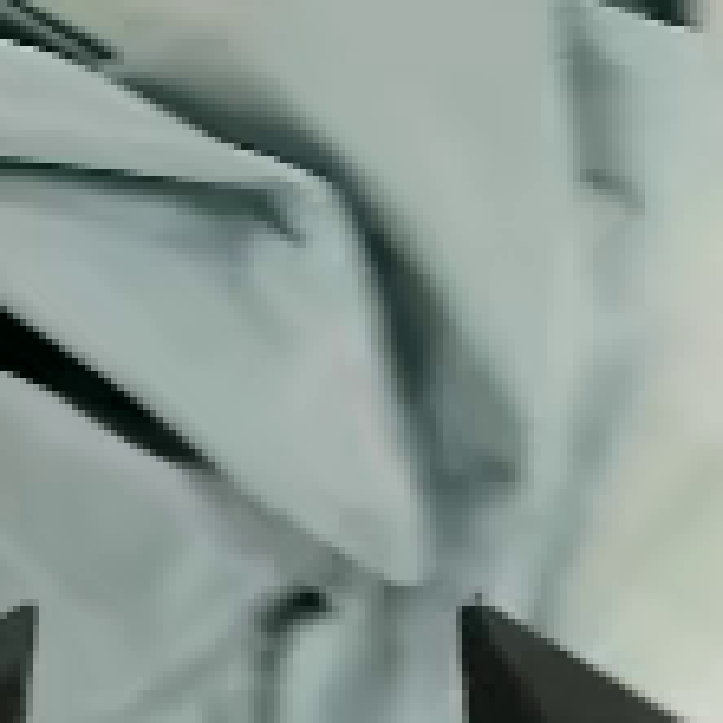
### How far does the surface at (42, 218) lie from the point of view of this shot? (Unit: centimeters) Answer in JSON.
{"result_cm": 29.7}

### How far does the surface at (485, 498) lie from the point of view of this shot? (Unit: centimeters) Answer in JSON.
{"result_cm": 35.9}

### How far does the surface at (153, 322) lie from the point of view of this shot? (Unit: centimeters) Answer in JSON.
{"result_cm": 30.1}

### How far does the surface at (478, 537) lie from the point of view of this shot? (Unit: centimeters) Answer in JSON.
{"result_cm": 36.0}

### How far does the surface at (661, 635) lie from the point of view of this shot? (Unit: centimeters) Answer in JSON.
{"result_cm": 38.4}

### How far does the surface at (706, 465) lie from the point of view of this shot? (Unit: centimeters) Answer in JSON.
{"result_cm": 38.3}

